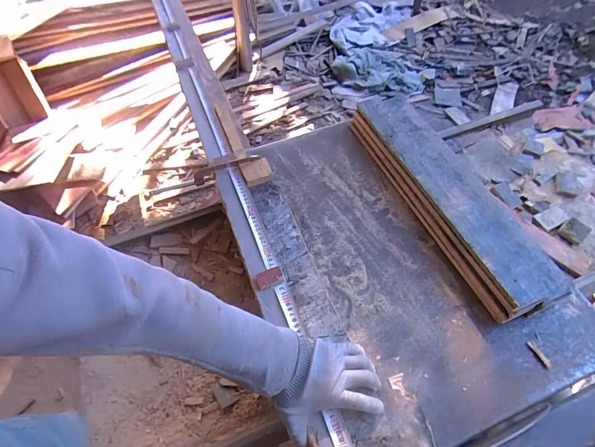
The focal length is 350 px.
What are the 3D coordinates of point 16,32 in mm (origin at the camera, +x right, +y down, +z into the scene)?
(-1382, -940, 1703)

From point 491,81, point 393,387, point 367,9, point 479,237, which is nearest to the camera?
point 393,387

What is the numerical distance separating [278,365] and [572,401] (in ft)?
1.602

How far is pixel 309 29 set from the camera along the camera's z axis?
223.2 cm

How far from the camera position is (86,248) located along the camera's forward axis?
27.7 centimetres

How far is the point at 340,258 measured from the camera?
27.63 inches

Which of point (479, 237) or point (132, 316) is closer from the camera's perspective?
point (132, 316)

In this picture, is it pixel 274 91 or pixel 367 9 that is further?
pixel 367 9

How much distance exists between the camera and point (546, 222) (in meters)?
0.819

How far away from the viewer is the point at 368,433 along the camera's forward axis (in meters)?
0.506

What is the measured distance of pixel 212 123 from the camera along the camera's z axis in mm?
845

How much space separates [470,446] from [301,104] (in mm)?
1817

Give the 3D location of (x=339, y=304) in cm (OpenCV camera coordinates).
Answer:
(7.8, 15.2, 65.3)

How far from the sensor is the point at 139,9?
1.714 meters

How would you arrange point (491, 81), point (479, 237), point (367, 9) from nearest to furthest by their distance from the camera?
point (479, 237), point (491, 81), point (367, 9)

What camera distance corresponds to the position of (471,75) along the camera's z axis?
2.243 m

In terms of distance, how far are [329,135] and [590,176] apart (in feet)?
4.826

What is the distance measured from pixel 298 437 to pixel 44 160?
180.1cm

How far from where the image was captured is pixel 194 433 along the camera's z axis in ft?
1.916

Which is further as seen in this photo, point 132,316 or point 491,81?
point 491,81

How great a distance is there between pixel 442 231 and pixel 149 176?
144.4 centimetres

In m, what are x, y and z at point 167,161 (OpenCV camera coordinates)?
(-0.643, -0.304, 1.717)

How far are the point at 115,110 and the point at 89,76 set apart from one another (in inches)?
8.80
